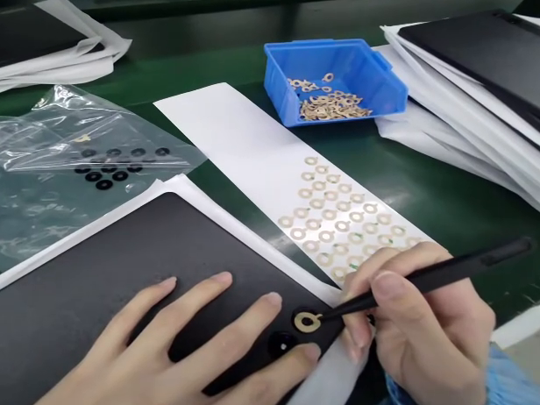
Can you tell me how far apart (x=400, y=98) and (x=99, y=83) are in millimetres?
387

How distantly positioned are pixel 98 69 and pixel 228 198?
0.294m

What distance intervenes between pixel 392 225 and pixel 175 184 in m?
0.192

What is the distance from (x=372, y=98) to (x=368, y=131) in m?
0.049

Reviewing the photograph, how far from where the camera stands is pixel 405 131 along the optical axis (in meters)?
0.285

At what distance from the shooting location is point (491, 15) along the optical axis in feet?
0.952

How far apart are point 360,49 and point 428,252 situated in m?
0.302

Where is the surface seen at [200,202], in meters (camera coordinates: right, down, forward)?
(-0.052, -0.001, 0.203)

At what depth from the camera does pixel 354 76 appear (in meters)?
0.321

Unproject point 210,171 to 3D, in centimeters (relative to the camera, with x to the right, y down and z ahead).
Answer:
(-5.8, -4.0, 25.9)

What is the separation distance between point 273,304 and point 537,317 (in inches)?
33.60

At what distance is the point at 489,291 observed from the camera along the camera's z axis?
236 millimetres

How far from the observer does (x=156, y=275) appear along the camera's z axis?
0.164 metres

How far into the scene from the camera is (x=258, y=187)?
0.840ft

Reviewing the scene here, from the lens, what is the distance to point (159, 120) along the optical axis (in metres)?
0.287

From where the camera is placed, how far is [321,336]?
16.1cm

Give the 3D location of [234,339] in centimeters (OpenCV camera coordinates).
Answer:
(-1.5, 7.6, 12.6)

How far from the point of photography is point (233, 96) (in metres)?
0.307
